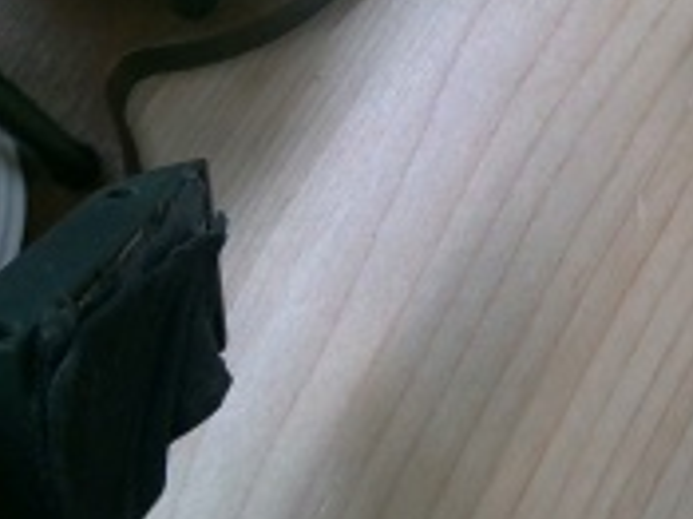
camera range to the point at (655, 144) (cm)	16.0
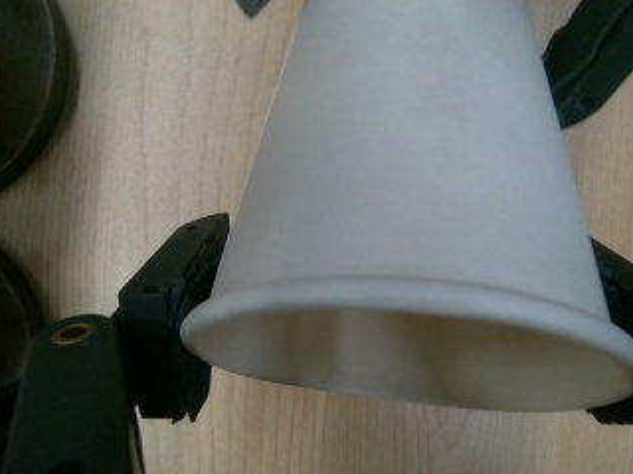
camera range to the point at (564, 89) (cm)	9.1
